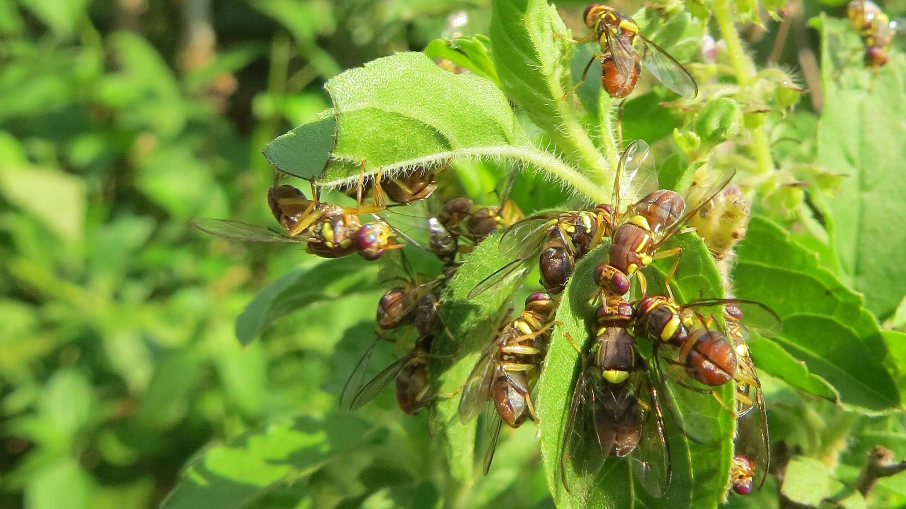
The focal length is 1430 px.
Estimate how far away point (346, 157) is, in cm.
7.4
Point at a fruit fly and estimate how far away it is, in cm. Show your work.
Location: (316, 226)
Edges: (195, 219), (414, 236)
Apparent size = √((414 - 195)² + (236 - 219)²) = 220 px
True size ≈ 1.3 cm
Distance = focal length · true size / apparent size = 1430 · 1.3 / 220 = 8.4 cm
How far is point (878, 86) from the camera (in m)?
0.102
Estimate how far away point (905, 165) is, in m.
0.101
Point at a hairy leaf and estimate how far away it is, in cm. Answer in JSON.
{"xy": [886, 179], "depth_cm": 10.0}
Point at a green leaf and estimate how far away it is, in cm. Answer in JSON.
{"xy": [615, 484], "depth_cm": 7.8}
